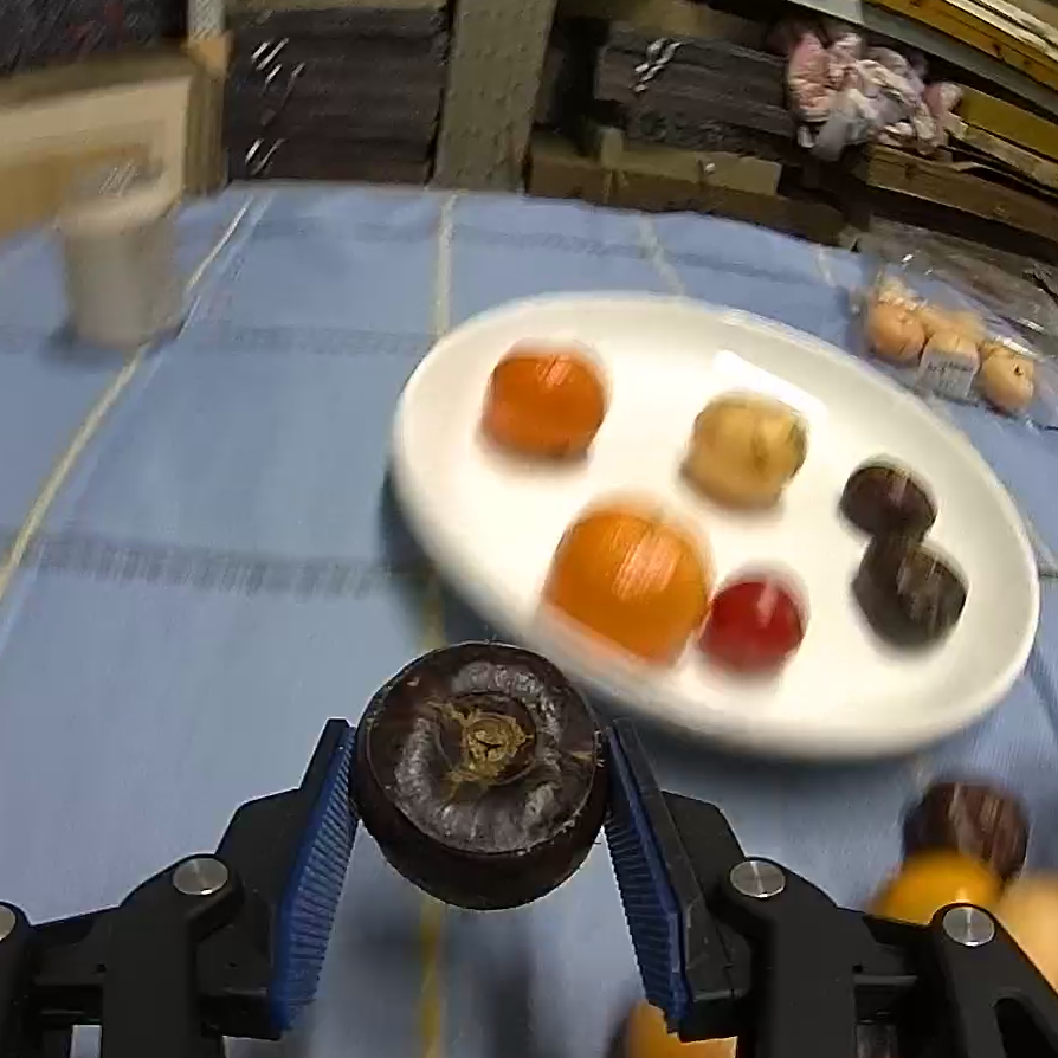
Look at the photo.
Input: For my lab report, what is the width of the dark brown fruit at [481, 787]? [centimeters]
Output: Just about 3.8 cm.
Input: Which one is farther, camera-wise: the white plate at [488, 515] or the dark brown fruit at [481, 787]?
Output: That would be the white plate.
